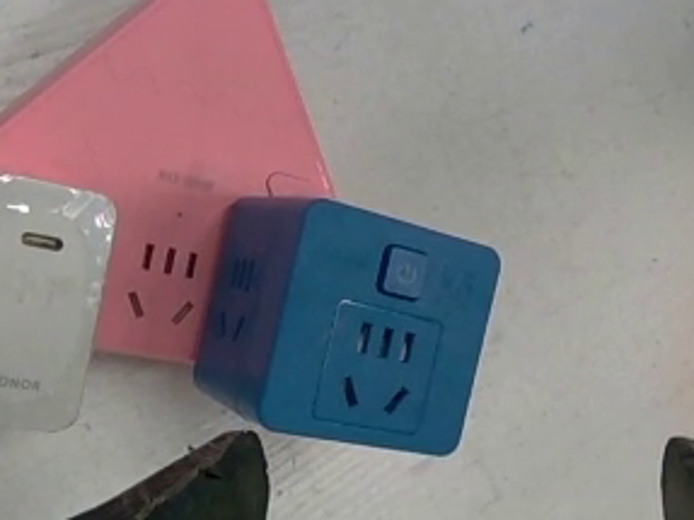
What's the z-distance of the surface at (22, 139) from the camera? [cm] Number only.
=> 26.8
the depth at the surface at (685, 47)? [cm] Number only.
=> 43.8
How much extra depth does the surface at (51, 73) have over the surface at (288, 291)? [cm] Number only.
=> 4.9
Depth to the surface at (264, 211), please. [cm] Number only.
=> 26.0
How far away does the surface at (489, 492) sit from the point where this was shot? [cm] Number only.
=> 36.6
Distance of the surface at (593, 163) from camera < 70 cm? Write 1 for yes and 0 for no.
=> 1
